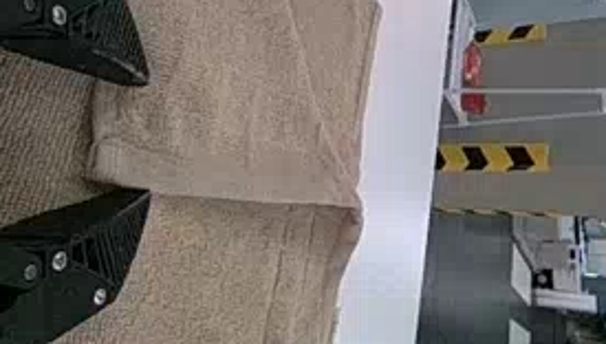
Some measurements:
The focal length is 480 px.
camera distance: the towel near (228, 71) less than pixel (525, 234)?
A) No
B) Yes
B
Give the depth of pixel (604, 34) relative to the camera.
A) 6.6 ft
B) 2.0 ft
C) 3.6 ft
A
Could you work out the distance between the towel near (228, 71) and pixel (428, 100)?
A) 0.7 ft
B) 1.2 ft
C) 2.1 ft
B
